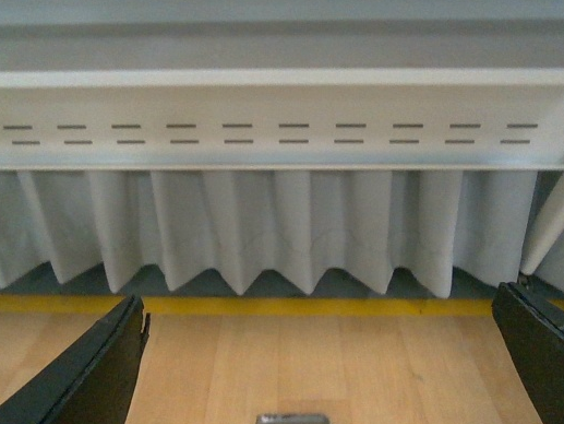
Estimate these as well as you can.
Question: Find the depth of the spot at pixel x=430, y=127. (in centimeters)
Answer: roughly 70.1cm

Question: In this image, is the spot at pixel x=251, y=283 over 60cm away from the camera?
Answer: yep

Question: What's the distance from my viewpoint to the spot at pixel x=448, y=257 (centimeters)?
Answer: roughly 80.2cm

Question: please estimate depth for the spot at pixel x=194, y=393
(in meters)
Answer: roughly 0.726m

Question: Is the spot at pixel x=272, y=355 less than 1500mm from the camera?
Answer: yep

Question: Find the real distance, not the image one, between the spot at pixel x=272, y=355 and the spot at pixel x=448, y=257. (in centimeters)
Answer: roughly 36.8cm

